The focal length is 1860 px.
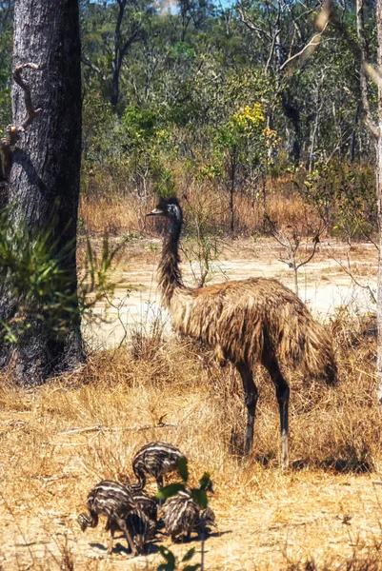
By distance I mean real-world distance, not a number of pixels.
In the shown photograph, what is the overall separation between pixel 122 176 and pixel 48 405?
25.9 metres

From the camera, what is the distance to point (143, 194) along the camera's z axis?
36.9m

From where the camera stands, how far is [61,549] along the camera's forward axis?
9344 mm

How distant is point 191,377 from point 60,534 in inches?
224

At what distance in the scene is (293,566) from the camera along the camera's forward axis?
342 inches

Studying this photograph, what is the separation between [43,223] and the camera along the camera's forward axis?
15508 mm

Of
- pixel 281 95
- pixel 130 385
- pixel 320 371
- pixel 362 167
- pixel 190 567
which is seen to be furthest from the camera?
pixel 281 95

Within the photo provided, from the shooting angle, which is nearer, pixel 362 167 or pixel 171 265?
pixel 171 265

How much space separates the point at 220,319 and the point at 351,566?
11.6ft

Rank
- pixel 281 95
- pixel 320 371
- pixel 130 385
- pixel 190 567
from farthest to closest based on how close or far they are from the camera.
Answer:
pixel 281 95 → pixel 130 385 → pixel 320 371 → pixel 190 567

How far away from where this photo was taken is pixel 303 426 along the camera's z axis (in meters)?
13.2

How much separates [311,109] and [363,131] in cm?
220

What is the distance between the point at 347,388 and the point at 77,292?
6729 millimetres

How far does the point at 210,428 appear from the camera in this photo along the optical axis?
12828 millimetres

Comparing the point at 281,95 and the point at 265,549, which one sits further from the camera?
the point at 281,95

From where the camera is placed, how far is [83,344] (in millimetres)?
16781

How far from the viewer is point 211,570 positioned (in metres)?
8.97

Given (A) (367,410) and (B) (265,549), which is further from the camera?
(A) (367,410)

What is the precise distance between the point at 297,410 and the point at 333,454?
1863 mm

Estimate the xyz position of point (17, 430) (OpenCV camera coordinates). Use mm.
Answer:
(-1251, 1048, 13437)

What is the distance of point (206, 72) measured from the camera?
66.0m

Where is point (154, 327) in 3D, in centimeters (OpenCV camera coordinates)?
(-33, 38, 1680)

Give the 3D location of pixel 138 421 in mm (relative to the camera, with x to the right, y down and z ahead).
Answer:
(-381, 987, 13539)
